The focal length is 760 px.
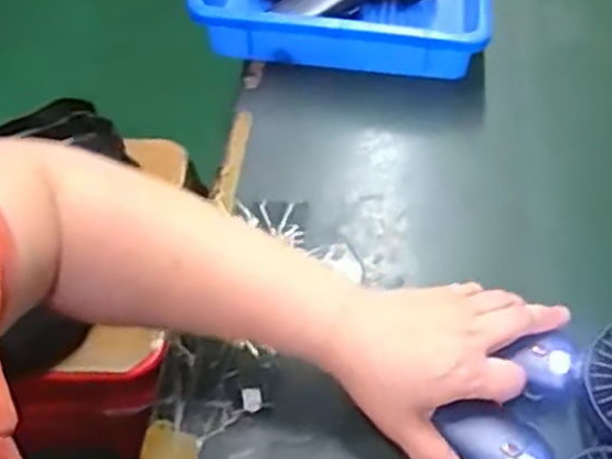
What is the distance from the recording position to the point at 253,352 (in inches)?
20.49

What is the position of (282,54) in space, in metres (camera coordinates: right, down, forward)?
(-0.019, -0.148, 0.637)

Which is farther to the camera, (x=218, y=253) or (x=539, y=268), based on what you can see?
(x=539, y=268)

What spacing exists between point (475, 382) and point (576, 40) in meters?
0.426

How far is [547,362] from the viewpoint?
0.480 metres

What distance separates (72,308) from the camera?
0.436m

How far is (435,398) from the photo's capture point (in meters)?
0.440

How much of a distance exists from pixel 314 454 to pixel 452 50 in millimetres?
325

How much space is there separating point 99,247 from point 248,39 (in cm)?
26.4

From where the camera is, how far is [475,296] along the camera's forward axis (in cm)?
47.4

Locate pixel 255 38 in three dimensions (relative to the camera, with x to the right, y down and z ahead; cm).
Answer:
(-4.0, -15.6, 61.5)

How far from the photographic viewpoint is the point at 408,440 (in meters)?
0.450

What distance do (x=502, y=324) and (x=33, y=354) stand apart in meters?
0.402

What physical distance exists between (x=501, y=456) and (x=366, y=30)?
0.337 m

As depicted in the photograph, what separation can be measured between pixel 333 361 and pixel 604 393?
0.566ft

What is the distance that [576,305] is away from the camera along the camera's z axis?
23.18 inches

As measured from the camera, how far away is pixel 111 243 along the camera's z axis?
0.420 meters

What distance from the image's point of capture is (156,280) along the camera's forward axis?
1.402ft

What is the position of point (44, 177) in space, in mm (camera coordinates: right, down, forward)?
(-129, -28, 399)
